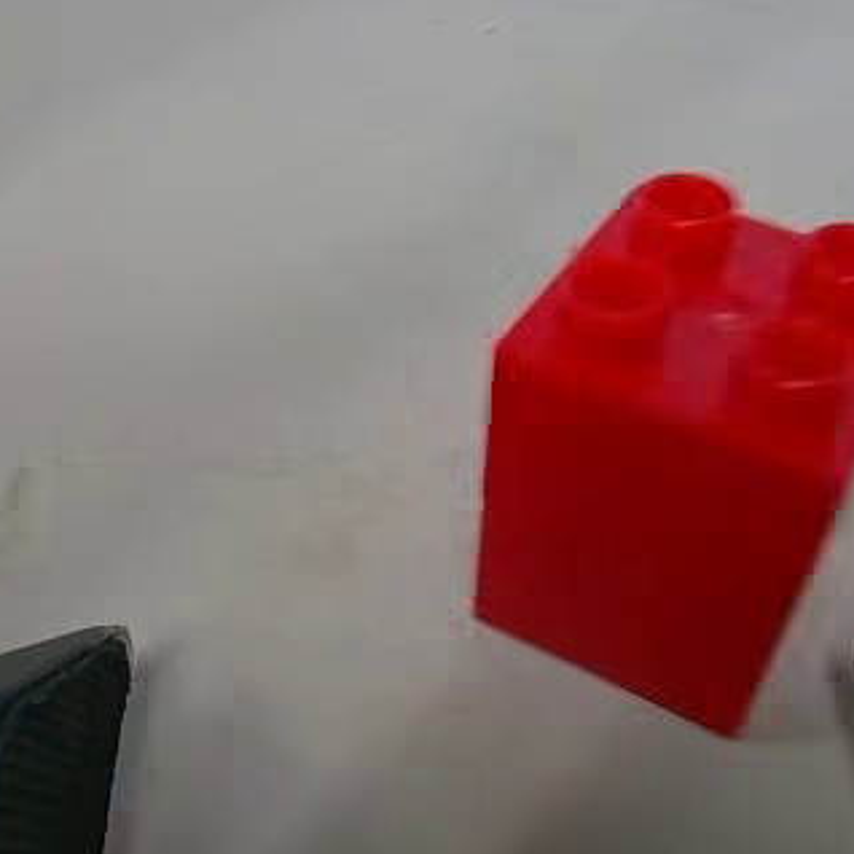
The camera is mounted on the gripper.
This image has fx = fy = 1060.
The red cube @ x=702, y=473: how wide? [centimetres] Answer: 3.0 cm.
How much distance separates the camera from the red cube @ x=702, y=473? [centimetres] Answer: 8.6 cm.
How much length does the red cube @ x=702, y=473 have? [centimetres] Answer: 4.7 cm.
